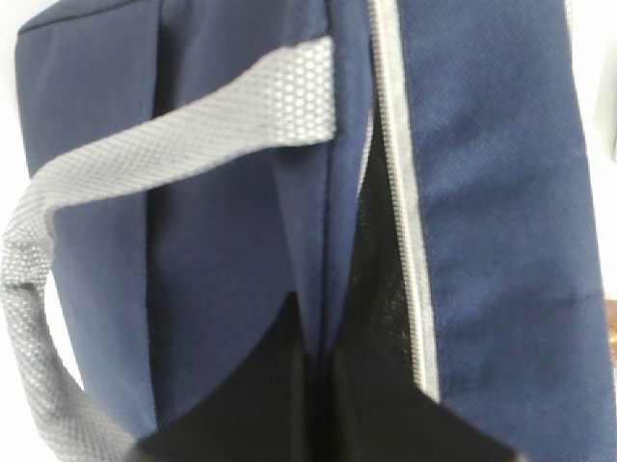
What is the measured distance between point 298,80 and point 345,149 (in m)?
0.016

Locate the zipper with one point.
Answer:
[411,241]

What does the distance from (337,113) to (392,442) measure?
0.058 metres

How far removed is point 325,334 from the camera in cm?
9.4

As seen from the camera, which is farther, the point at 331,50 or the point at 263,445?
the point at 331,50

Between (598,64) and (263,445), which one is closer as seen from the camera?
(263,445)

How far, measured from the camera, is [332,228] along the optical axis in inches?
3.66

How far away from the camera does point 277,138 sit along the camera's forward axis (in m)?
0.091

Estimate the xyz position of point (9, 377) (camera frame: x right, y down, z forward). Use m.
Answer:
(-0.178, 0.097, 0.284)

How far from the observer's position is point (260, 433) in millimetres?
60

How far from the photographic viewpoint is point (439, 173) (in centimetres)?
10.4

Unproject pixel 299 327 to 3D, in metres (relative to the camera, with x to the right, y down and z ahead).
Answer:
(-0.002, 0.023, 0.097)

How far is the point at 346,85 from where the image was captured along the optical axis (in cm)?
9.0

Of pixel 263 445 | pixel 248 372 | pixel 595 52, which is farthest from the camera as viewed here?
pixel 595 52

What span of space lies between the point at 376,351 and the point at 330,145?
0.040m

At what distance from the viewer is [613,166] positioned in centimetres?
39.6

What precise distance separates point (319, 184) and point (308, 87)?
0.061ft

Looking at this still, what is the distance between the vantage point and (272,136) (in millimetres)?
92
